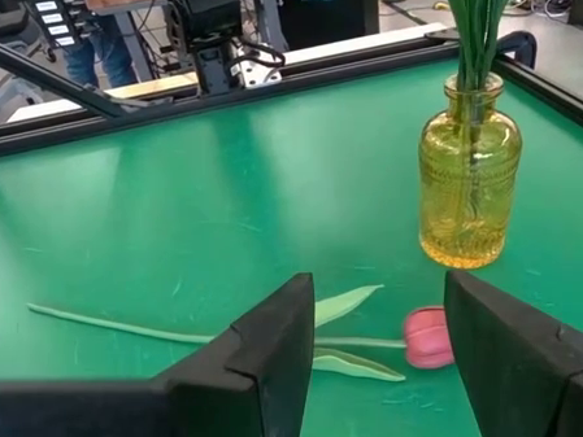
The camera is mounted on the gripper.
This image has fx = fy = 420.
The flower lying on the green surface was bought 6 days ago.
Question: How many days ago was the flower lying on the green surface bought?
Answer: It was bought 6 days ago.

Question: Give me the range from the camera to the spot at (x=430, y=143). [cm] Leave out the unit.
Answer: 23

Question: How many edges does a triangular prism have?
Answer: Nine edges

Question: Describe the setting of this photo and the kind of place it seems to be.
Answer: The photo shows a green work surface with a dark frame around its edge, seen from between two black gripper fingers. Equipment and cables in the background suggest a workshop or robotics lab.

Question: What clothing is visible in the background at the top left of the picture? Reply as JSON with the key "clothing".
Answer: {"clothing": "blue jeans"}

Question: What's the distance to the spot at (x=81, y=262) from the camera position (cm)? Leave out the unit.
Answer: 38

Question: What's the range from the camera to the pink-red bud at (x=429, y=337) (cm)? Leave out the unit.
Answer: 23

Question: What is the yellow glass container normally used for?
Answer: Holding cut flowers in water

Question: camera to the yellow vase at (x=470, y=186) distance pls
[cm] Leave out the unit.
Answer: 22

